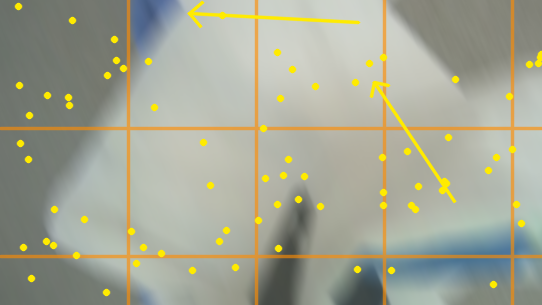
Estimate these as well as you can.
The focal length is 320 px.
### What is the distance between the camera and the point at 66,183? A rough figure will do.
18cm

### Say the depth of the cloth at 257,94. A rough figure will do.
16cm

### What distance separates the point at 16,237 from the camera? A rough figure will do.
20cm

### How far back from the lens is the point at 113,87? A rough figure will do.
19cm

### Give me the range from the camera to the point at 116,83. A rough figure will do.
19cm

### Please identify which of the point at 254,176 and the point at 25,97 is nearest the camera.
the point at 254,176

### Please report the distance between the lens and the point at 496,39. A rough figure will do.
17cm

